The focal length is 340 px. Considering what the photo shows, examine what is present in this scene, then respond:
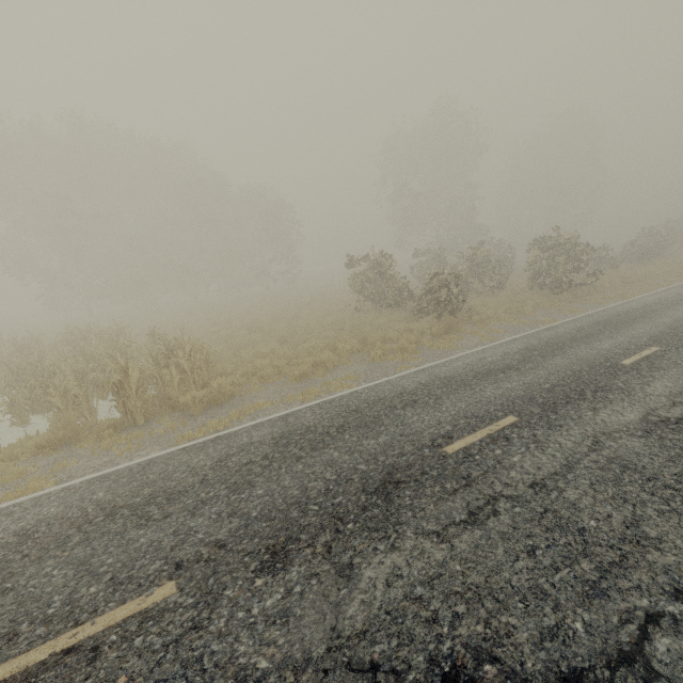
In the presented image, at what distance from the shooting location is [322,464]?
5.64 metres

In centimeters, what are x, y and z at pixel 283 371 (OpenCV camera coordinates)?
(-188, 98, 1102)

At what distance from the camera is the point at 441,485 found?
4.83 metres

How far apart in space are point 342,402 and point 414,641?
530 centimetres

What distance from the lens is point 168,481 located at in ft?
18.9

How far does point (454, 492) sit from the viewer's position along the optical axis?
15.3ft

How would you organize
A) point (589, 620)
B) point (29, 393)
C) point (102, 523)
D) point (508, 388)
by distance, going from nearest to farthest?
1. point (589, 620)
2. point (102, 523)
3. point (508, 388)
4. point (29, 393)

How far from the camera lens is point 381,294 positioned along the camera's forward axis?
19.6 m

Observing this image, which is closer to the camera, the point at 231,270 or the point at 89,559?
the point at 89,559

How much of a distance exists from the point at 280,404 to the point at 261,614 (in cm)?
570

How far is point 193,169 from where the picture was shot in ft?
113

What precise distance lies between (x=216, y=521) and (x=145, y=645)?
4.98 ft

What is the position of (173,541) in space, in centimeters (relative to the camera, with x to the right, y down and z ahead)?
(-216, 257, 438)

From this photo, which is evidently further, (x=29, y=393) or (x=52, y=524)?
(x=29, y=393)

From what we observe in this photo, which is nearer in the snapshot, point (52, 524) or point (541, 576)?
point (541, 576)

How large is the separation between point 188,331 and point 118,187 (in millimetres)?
21163

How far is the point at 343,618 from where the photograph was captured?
3223 millimetres

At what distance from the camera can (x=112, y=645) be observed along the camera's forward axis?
10.5ft

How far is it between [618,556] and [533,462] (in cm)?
159

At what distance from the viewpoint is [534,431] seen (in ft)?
19.2

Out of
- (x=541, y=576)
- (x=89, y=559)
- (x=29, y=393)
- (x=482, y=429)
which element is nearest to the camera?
(x=541, y=576)

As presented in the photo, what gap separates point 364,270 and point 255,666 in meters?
17.4
